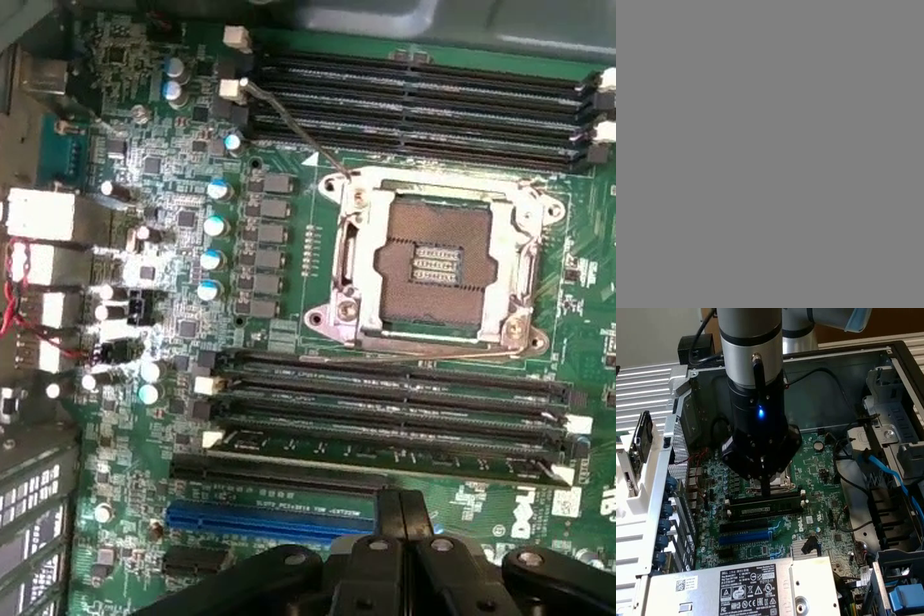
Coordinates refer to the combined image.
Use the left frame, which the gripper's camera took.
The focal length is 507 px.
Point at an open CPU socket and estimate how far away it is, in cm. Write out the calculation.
Position in the image: (432, 264)
Endpoints: (333, 254), (534, 274)
Size in the image = √((534 - 333)² + (274 - 254)²) = 202 px
Real size ≈ 8.5 cm
Distance = focal length × real size / size in the image = 507 × 8.5 / 202 = 21.3 cm
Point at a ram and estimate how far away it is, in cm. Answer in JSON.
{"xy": [388, 457], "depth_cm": 19.9}
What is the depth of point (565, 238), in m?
0.215
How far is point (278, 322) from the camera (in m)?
0.217
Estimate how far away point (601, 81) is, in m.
0.197
